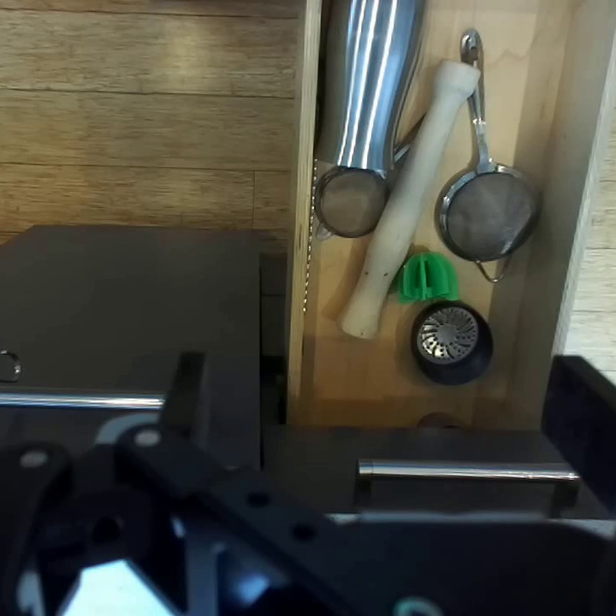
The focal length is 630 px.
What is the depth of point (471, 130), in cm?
61.4
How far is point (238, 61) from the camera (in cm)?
116.8
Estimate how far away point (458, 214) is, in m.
0.625
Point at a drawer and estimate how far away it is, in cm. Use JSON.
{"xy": [554, 39], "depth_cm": 58.8}
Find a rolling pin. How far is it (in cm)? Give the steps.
Pixel: (455, 75)
Opposite edges: (357, 336), (463, 63)
Apparent size = sqrt((463 - 357)^2 + (336 - 63)^2) = 293 px
Real size ≈ 27.6 cm
Depth = focal length * real size / apparent size = 630 * 27.6 / 293 = 59.3 cm
